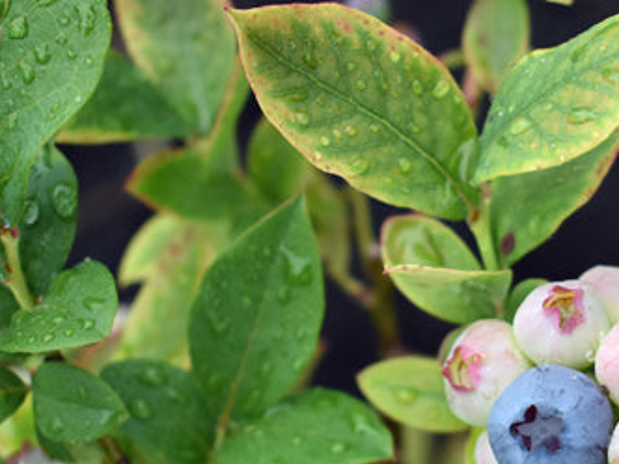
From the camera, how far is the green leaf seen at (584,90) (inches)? Somewhere near 7.2 in.
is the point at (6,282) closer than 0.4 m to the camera Yes
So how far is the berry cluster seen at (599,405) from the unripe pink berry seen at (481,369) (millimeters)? Roughly 17 mm.
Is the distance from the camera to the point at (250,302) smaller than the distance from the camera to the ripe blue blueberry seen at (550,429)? No
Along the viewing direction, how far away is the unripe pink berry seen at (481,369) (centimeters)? The unripe pink berry seen at (481,369) sits about 18.7 cm away.
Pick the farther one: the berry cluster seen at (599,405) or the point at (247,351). It would be the point at (247,351).
